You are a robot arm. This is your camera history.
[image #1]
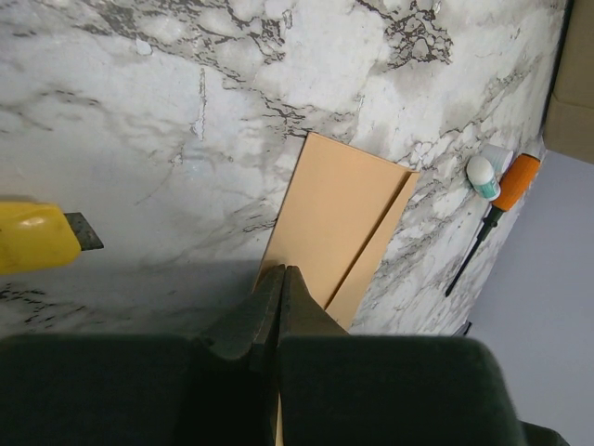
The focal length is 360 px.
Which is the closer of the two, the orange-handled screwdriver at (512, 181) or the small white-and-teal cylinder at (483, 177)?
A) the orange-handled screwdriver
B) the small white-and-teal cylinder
B) the small white-and-teal cylinder
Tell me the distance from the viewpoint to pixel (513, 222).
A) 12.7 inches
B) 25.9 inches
B) 25.9 inches
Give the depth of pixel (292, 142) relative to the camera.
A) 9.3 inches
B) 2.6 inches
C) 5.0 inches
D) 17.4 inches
C) 5.0 inches
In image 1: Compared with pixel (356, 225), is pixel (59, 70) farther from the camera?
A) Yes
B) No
B) No
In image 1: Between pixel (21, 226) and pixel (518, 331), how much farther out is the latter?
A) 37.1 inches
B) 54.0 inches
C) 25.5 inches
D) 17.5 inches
C) 25.5 inches
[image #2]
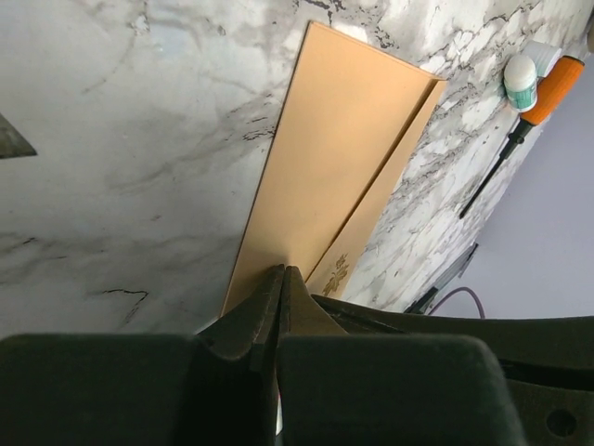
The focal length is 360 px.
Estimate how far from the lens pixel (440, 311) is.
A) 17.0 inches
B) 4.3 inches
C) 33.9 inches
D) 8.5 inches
C) 33.9 inches
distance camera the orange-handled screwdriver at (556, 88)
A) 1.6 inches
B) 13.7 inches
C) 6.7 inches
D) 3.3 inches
B) 13.7 inches
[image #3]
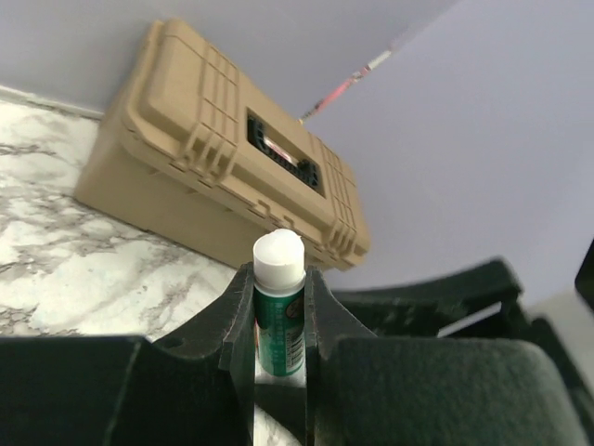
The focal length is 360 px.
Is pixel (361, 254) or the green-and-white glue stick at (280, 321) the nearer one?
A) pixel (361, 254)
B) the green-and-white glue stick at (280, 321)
B) the green-and-white glue stick at (280, 321)
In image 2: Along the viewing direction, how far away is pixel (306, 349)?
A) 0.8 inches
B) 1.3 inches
B) 1.3 inches
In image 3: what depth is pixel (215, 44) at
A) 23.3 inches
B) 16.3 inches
A) 23.3 inches
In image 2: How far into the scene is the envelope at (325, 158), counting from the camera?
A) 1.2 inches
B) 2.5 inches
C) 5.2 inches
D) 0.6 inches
C) 5.2 inches
